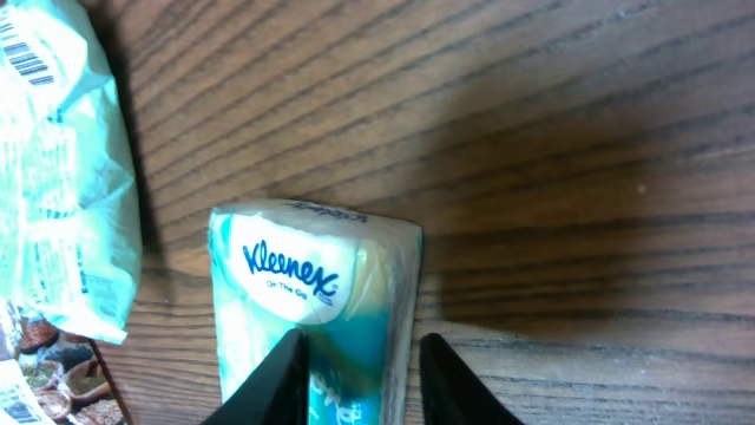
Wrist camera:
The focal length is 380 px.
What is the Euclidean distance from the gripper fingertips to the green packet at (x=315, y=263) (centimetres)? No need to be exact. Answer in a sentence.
The green packet at (x=315, y=263) is located 3 cm from the end effector's fingertips.
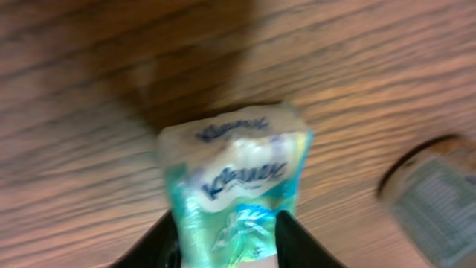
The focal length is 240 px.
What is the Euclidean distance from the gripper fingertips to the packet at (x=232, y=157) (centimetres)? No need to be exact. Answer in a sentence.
The packet at (x=232, y=157) is located 3 cm from the end effector's fingertips.
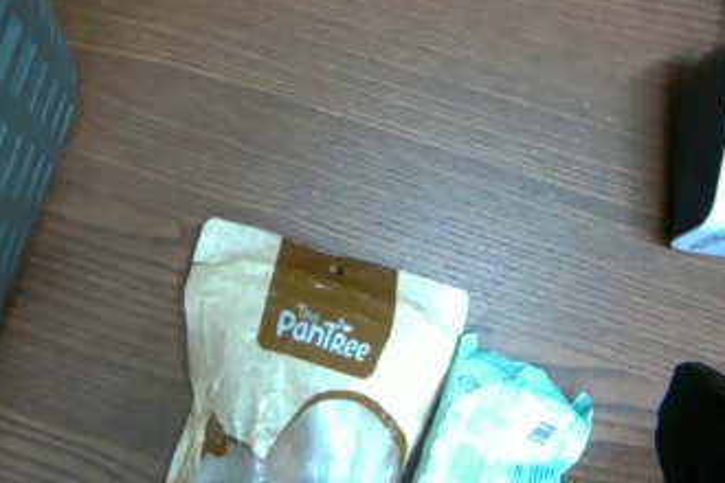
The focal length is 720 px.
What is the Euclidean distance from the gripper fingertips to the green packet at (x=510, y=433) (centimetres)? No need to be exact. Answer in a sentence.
The green packet at (x=510, y=433) is located 32 cm from the end effector's fingertips.
